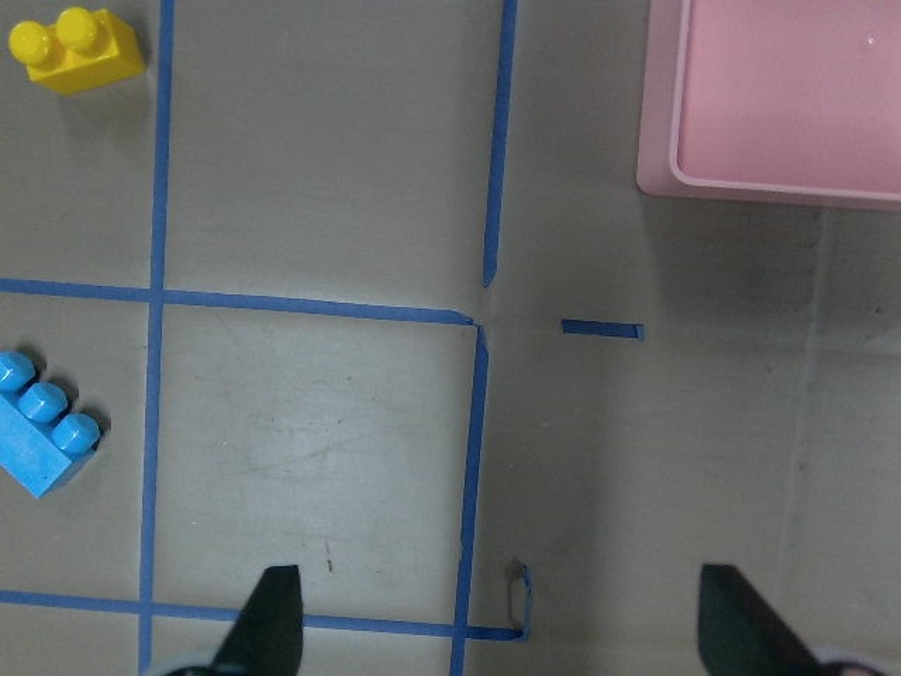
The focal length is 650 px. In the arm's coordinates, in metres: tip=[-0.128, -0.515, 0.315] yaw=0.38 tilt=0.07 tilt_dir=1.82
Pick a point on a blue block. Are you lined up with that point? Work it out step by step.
Blue block: pixel (42, 451)
Going straight down, the gripper lands at: (471, 398)
Offset right in the image ≈ -0.301 m
Offset up in the image ≈ -0.029 m
Image right, in the arm's axes = (cos(yaw), sin(yaw)) = (cos(0.38), sin(0.38)) = (0.929, 0.371)
Image up, in the arm's axes = (-sin(yaw), cos(yaw)) = (-0.371, 0.929)
Move = offset right × image right + offset up × image up = -0.301 × (0.929, 0.371) + (-0.029) × (-0.371, 0.929) = (-0.269, -0.139) m
Target = tip + move = (-0.128, -0.515) + (-0.269, -0.139) = (-0.397, -0.654) m
Length of the move = √((-0.269)² + (-0.139)²) = 0.303 m
Lined up (within 0.02 m)? 0.303 ≥ 0.02, so no
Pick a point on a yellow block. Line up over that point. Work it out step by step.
Yellow block: pixel (89, 49)
Going straight down, the gripper lands at: (471, 398)
Offset right in the image ≈ -0.242 m
Offset up in the image ≈ 0.236 m
Image right, in the arm's axes = (cos(yaw), sin(yaw)) = (cos(0.38), sin(0.38)) = (0.929, 0.371)
Image up, in the arm's axes = (-sin(yaw), cos(yaw)) = (-0.371, 0.929)
Move = offset right × image right + offset up × image up = -0.242 × (0.929, 0.371) + 0.236 × (-0.371, 0.929) = (-0.312, 0.129) m
Target = tip + move = (-0.128, -0.515) + (-0.312, 0.129) = (-0.440, -0.386) m
Length of the move = √((-0.312)² + 0.129²) = 0.338 m
Already lined up (within 0.02 m)? 0.338 ≥ 0.02, so no
